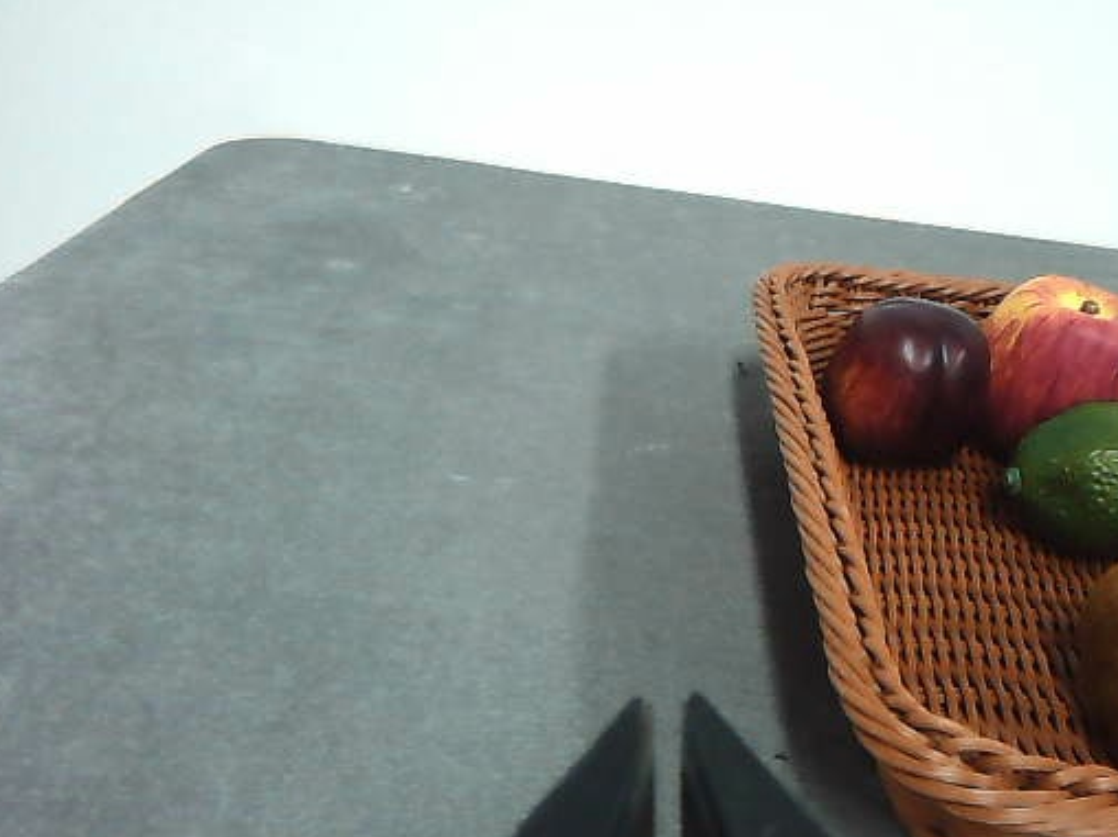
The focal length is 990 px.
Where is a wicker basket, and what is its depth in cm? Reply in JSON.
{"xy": [947, 616], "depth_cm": 32.2}
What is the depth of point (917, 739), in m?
0.20
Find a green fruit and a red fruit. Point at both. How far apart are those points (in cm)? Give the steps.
Green fruit: at (1108, 475), depth ~ 33.4 cm
Red fruit: at (908, 370), depth ~ 36.6 cm
Gap in the image plane ~ 7.1 cm
Depth gap = 36.6 - 33.4 = 3.2 cm
Total distance = sqrt(gap in the image plane**2 + depth gap**2) = sqrt(7.1**2 + 3.2**2) = 7.8 cm
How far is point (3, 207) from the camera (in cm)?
70.1
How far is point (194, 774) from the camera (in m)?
0.24
